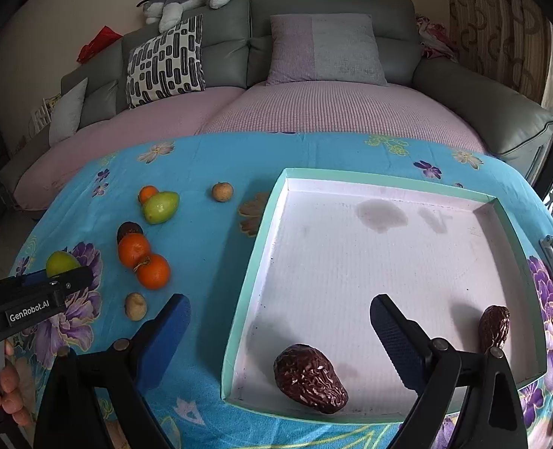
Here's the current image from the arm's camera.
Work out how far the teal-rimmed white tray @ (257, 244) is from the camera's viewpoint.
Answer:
18.5 cm
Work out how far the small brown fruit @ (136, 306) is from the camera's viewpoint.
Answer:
17.0 cm
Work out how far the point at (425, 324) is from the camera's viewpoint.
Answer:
14.6 cm
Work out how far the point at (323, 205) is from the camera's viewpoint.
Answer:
24.6 cm
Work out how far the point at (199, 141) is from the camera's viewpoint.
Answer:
39.4 cm
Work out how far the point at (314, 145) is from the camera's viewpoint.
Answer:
34.4 cm
